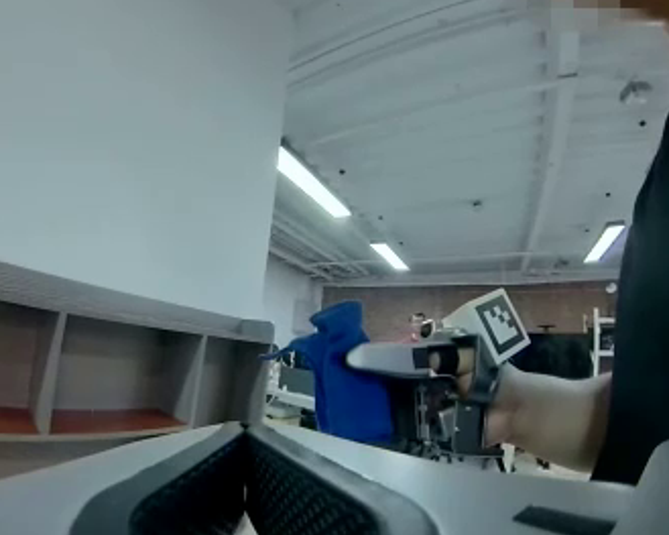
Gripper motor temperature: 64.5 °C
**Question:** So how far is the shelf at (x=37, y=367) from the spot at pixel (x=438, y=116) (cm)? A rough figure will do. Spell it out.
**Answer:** two hundred sixty-three centimetres

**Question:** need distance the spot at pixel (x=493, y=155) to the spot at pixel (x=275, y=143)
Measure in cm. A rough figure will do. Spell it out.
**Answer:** two hundred twenty-five centimetres

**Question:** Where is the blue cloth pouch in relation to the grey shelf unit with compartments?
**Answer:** The blue pouch is to the right of the grey shelf unit.

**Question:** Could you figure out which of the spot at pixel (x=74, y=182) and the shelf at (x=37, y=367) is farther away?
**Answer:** the spot at pixel (x=74, y=182)

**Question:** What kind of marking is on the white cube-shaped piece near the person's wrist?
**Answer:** A black-and-white square fiducial marker

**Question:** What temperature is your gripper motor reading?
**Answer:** 64.5 °C

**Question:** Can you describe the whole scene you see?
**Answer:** I see an indoor workspace with a white ceiling, exposed beams and bright strip lights. A person's arm reaches in from the right with a gripper device, which is at a blue cloth pouch. A grey shelf unit with empty compartments stands on the left, and dark textured gripper fingers are at the bottom of my view.

